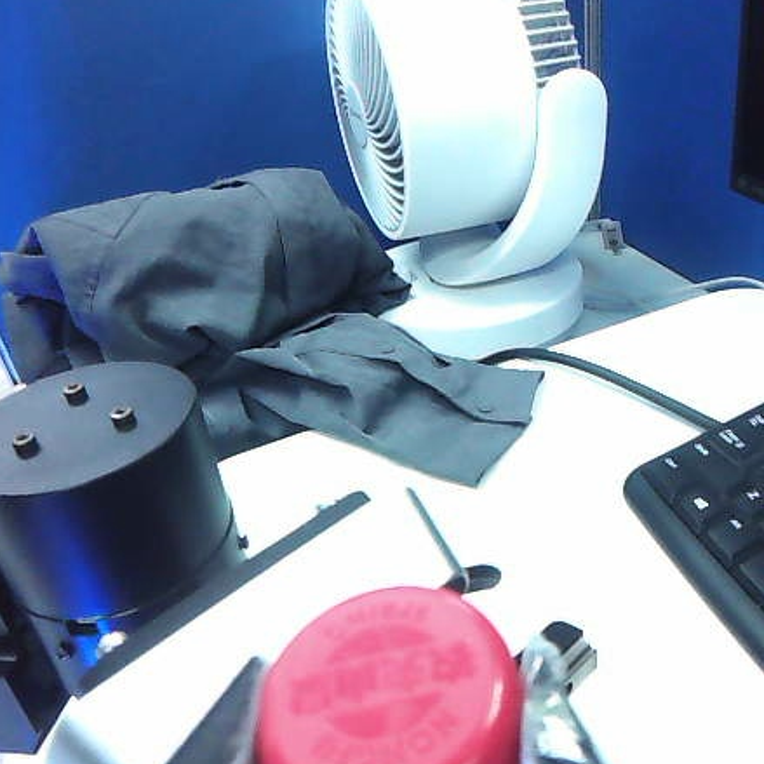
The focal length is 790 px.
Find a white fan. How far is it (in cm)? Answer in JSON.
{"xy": [460, 124], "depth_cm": 52.9}
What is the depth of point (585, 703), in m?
0.34
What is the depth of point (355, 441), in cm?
48.9
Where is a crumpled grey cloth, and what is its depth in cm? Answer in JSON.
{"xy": [232, 300], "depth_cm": 50.5}
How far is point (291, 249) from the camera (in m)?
0.54
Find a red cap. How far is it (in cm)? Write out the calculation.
Pixel: (390, 690)
Edges: (260, 686), (524, 686)
Size in the image = 524 - 260 = 264 px
Actual size: about 2.9 cm
Distance from the camera = focal length * actual size / size in the image = 790 * 2.9 / 264 = 8.7 cm
